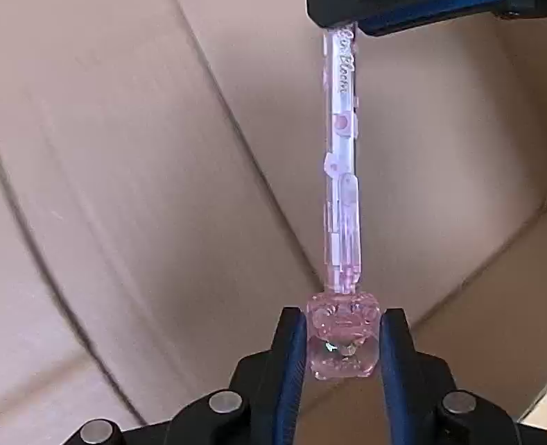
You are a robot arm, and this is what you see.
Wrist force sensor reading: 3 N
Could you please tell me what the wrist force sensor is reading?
The wrist force sensor is reading 3 N.
Which is the closer of the two, the surface at (485, 95) or the surface at (52, 266)?
I'd say the surface at (52, 266).
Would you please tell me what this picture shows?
It shows a slim, translucent pink item with its wider end between two dark gripper fingers, against a brown cardboard background.
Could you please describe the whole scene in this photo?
The view looks down into what appears to be a brown cardboard box with seams running across its surface. A slim, see-through pink item with a wider, rounded end sits between two dark gripper fingers at the bottom of the photo. Another dark, partly visible object is at the top, next to the other end of the pink item.
